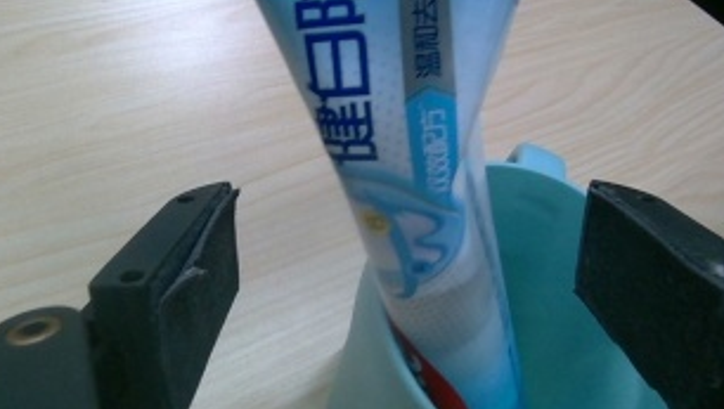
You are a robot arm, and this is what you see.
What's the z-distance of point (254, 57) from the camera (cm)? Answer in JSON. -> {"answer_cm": 30.1}
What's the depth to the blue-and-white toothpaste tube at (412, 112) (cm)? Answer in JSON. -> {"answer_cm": 7.8}
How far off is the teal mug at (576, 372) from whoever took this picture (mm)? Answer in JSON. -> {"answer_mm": 166}
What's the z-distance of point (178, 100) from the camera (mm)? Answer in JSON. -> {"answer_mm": 268}
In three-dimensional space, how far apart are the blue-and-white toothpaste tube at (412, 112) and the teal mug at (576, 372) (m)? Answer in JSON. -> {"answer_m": 0.127}
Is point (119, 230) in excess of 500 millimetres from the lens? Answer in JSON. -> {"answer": false}
